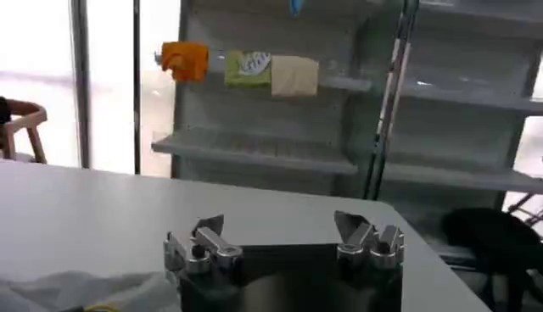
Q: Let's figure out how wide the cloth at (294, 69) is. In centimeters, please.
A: 18.6 centimeters
